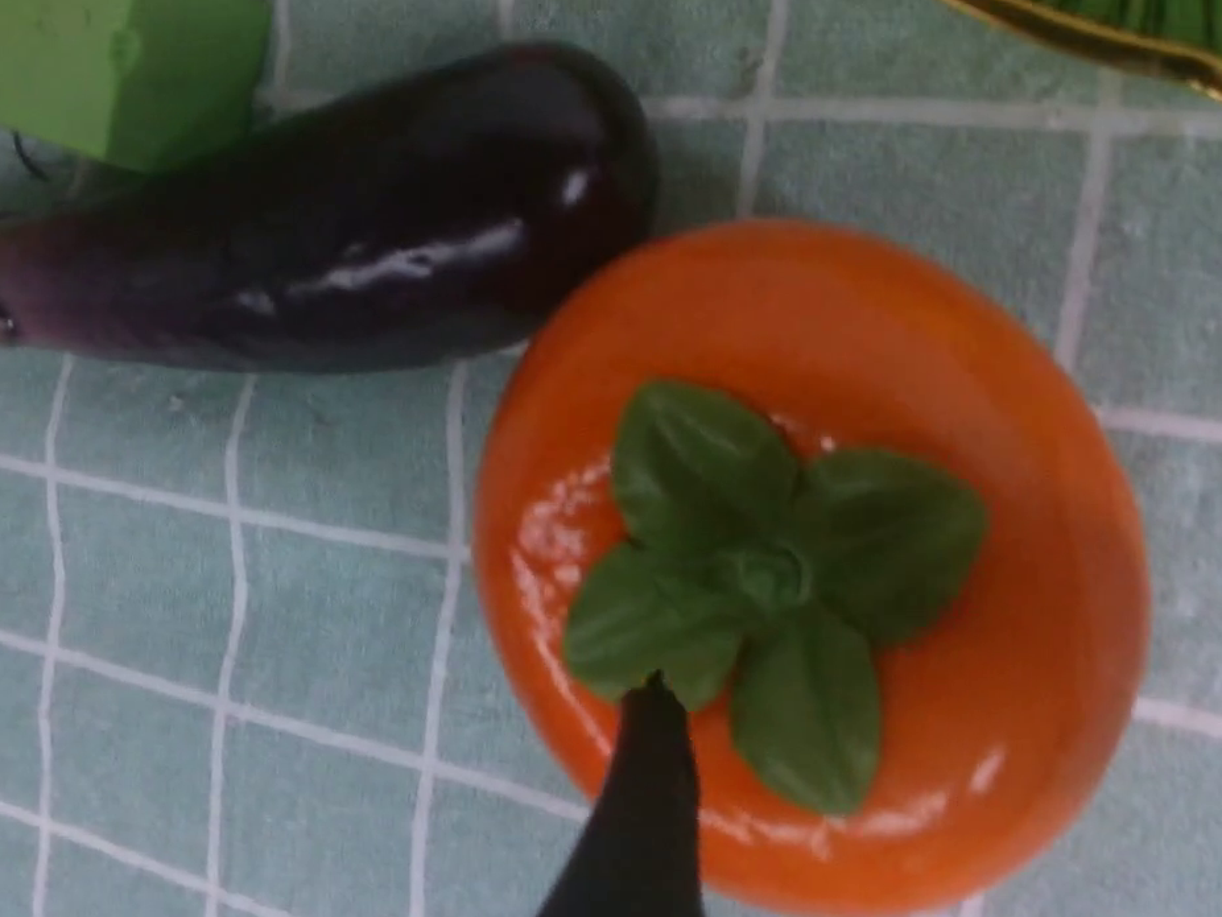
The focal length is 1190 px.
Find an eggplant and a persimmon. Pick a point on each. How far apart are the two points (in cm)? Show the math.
Eggplant: pixel (320, 232), depth ≈ 18.7 cm
Persimmon: pixel (809, 560), depth ≈ 13.8 cm
Difference across the image ≈ 8.1 cm
Depth difference = 18.7 − 13.8 = 4.9 cm
Total distance = √(difference across the image² + depth difference²) = √(8.1² + 4.9²) = 9.5 cm
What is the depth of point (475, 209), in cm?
17.3
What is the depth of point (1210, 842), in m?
0.178
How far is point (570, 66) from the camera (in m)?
0.172
